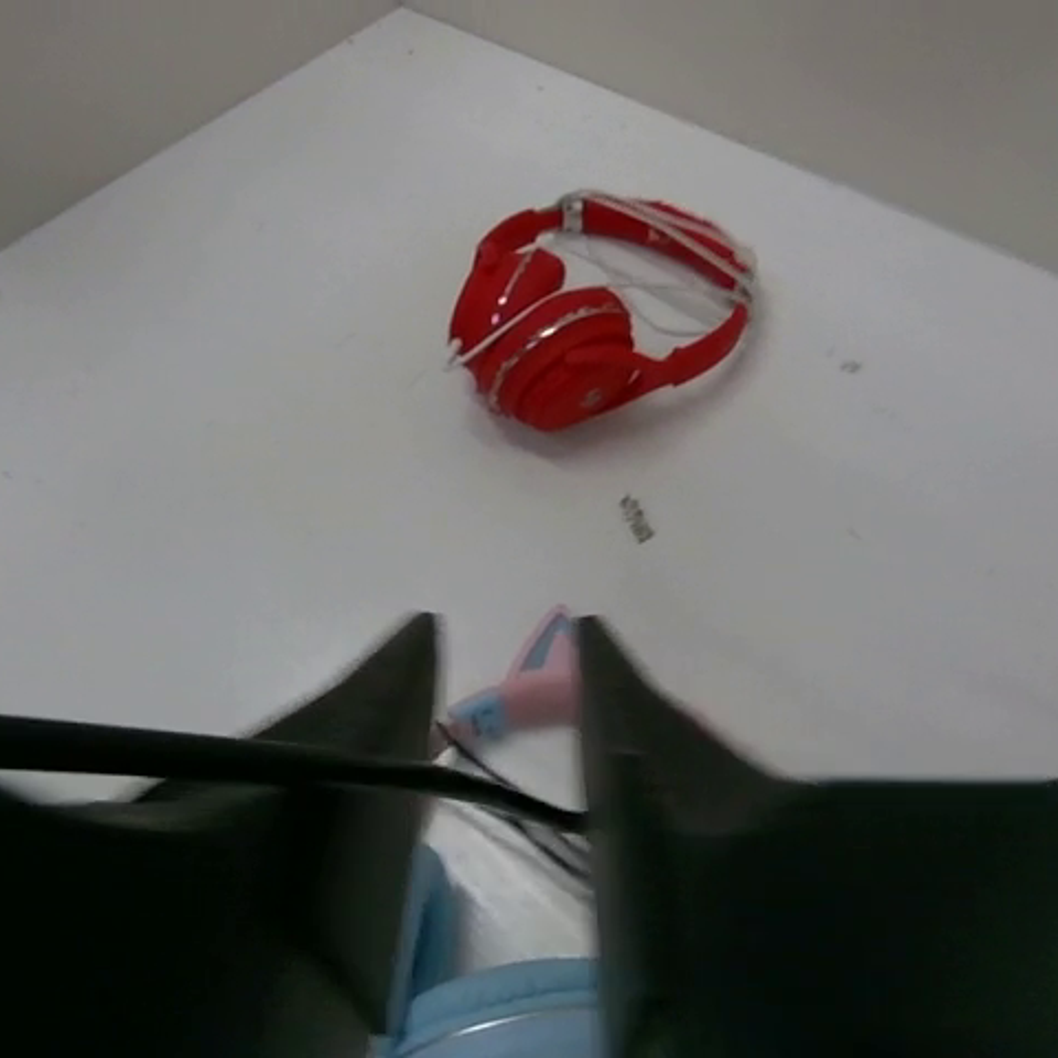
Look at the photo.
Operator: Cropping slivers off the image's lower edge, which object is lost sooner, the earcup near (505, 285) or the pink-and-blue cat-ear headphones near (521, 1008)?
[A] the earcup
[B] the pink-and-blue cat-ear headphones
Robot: [B] the pink-and-blue cat-ear headphones
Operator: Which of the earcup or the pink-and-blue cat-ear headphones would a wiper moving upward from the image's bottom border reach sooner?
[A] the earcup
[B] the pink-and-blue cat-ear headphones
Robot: [B] the pink-and-blue cat-ear headphones
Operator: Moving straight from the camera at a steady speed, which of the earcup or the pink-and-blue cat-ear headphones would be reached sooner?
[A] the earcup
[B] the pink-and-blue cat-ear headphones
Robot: [B] the pink-and-blue cat-ear headphones
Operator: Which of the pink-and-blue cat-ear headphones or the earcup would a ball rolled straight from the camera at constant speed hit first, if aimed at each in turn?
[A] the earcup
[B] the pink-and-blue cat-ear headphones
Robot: [B] the pink-and-blue cat-ear headphones
